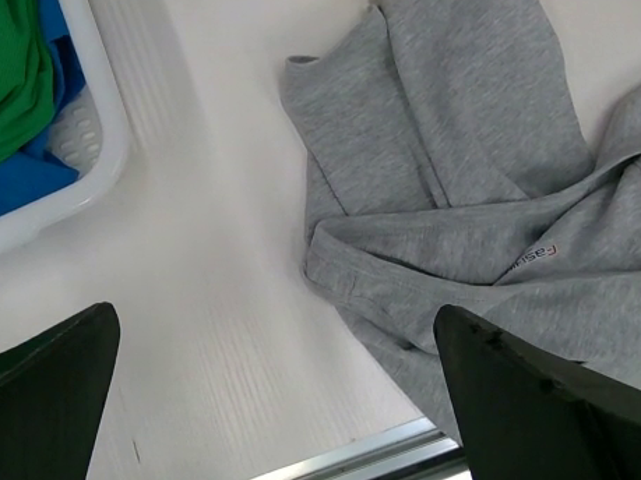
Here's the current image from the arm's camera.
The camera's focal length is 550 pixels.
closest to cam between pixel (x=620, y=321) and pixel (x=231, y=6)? pixel (x=620, y=321)
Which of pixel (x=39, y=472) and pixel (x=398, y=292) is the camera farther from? pixel (x=398, y=292)
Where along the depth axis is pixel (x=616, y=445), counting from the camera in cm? 7.4 cm
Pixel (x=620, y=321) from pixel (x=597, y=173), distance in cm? 8.6 cm
